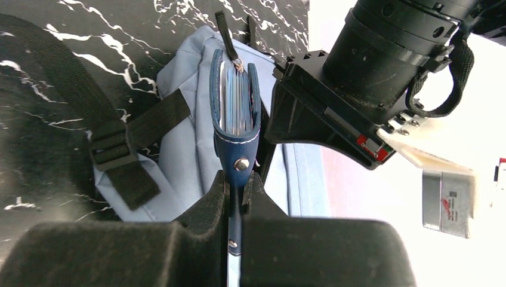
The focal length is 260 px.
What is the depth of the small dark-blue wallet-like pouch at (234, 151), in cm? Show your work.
True size ≈ 1.7 cm
Edges: (216, 153), (256, 150)
Size in pixels = √((256 - 216)² + (153 - 150)²) = 40 px
Distance = focal length × true size / size in pixels = 260 × 1.7 / 40 = 11.1 cm
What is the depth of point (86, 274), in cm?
2.9
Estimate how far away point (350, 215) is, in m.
0.625
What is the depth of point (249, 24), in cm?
45.8
